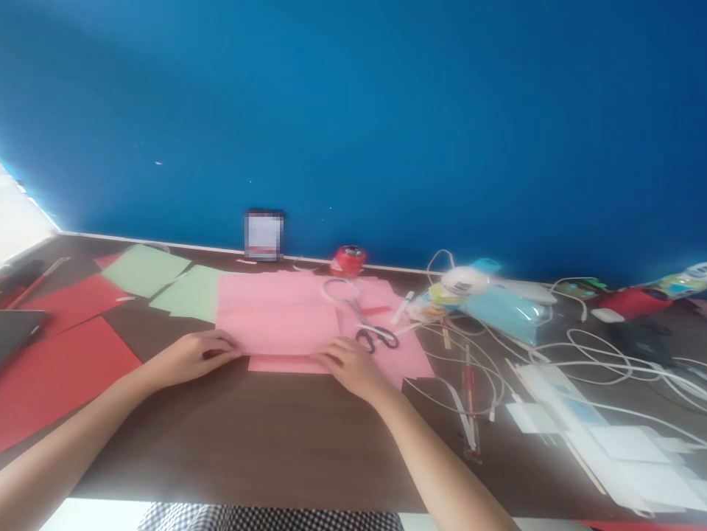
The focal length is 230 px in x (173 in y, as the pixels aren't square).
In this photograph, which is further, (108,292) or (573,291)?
(573,291)

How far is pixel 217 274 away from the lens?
0.446 meters

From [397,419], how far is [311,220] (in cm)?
84.1

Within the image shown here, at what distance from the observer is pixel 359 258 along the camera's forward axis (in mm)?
524

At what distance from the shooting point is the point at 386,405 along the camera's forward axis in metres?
0.322

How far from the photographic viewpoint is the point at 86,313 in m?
0.295

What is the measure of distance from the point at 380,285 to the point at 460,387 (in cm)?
26.3

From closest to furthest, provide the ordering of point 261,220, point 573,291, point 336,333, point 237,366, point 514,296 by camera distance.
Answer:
1. point 237,366
2. point 336,333
3. point 261,220
4. point 514,296
5. point 573,291

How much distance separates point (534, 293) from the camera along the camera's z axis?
68.2cm

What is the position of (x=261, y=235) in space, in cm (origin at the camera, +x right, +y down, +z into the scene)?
(-20.0, -8.9, 48.5)

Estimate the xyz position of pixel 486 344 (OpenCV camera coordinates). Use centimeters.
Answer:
(23.8, 19.6, 51.6)

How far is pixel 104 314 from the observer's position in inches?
12.09

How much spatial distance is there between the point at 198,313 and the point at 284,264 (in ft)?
0.773

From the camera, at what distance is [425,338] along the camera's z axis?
0.484m

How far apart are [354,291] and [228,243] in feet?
1.279

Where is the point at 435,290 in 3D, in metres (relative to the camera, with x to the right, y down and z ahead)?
(0.136, 0.058, 0.459)

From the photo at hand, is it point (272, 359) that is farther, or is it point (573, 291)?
point (573, 291)

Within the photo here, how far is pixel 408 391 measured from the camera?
1.284 ft

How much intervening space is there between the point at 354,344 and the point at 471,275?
0.225m

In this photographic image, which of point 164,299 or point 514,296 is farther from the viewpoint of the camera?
point 514,296

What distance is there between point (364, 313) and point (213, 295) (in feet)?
0.966

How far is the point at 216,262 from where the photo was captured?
1.558 feet

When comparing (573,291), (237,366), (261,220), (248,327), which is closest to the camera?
(237,366)
